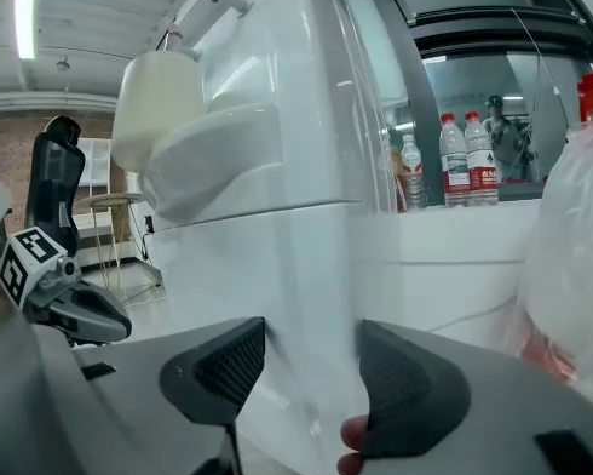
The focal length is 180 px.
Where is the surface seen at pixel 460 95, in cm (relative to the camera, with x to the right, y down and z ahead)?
(58.9, -52.0, 40.9)

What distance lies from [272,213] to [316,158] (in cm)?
3.5

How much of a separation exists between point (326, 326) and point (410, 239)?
28.3cm

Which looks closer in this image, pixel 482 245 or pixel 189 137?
pixel 189 137

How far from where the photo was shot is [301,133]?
8.0 cm

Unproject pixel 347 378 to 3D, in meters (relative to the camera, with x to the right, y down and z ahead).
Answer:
(0.032, 0.092, 0.099)

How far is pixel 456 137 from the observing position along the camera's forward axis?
0.298 m

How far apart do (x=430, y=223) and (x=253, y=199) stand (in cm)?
31.6

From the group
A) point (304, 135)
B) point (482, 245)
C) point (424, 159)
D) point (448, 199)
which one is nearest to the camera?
point (304, 135)

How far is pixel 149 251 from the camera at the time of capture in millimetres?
1593

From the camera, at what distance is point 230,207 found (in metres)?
0.115

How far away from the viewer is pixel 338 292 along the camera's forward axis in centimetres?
9.5

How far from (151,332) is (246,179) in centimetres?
89.4

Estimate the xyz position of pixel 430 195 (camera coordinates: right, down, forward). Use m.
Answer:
(0.388, -0.121, 0.448)

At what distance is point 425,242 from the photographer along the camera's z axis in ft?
0.935

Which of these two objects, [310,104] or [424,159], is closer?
[310,104]

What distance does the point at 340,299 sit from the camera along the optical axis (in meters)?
0.095

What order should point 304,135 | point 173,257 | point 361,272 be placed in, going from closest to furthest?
1. point 304,135
2. point 361,272
3. point 173,257

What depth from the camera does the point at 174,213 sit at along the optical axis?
156 mm

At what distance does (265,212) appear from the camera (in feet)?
0.316

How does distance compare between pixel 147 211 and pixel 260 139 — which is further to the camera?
pixel 147 211

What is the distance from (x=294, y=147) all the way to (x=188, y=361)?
103mm

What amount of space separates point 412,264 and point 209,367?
346 millimetres
